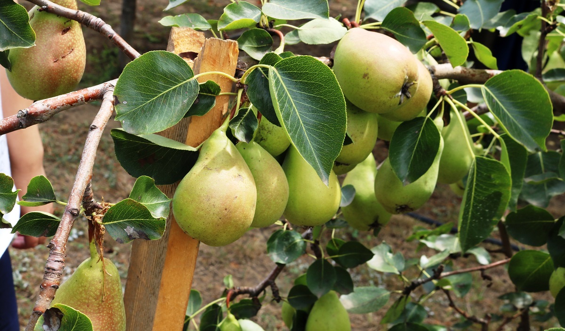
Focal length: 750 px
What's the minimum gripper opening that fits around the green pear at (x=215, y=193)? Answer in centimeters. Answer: 6 centimeters.
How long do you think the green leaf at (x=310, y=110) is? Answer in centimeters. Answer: 9 centimeters.
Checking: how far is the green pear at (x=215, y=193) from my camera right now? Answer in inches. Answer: 21 inches.
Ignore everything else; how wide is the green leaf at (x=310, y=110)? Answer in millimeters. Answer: 48 millimeters.
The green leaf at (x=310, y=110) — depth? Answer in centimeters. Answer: 53 centimeters.
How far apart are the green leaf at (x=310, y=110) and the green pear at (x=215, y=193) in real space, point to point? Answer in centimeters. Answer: 9 centimeters.
